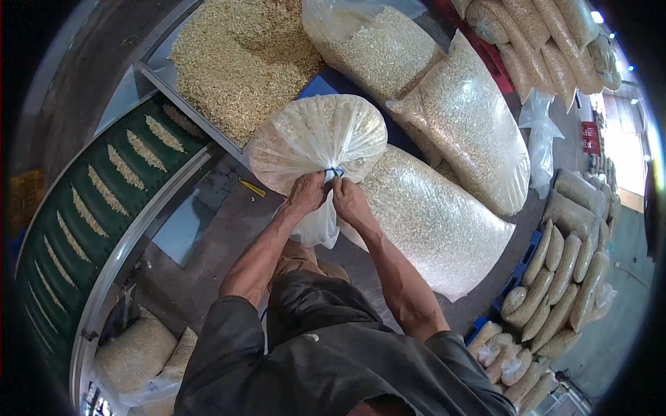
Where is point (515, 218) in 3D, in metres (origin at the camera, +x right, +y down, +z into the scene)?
(1.876, 0.100, 1.638)

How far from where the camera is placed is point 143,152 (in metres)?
0.859

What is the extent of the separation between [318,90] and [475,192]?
0.936 m

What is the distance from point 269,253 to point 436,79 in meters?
0.834

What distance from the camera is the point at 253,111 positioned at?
3.305 feet

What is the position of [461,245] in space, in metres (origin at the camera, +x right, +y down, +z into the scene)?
(0.541, 0.157, 0.792)

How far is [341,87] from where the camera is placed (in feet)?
3.187

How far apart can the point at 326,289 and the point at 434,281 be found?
24.97 inches

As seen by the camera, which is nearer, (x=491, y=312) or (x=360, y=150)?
(x=360, y=150)

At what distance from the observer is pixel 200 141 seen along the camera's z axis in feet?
3.874

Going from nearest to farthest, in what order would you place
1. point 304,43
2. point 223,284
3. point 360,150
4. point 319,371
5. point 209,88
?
point 319,371 < point 223,284 < point 360,150 < point 209,88 < point 304,43

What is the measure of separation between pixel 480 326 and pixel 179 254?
10.383 ft

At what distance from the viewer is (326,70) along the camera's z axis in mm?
939

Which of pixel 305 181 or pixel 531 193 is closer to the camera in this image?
pixel 305 181

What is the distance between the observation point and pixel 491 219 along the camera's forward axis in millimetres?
826

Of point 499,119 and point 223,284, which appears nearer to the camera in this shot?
point 223,284

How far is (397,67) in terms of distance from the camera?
0.761m

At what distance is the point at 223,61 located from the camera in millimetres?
1014

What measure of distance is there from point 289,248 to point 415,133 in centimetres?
76.1

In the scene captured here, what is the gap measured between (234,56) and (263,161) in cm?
109.8

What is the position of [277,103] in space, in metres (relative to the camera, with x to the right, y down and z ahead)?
(-0.306, -0.563, 1.015)

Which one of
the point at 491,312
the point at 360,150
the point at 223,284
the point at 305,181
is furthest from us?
the point at 491,312

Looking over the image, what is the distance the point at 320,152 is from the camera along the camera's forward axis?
50.5 cm
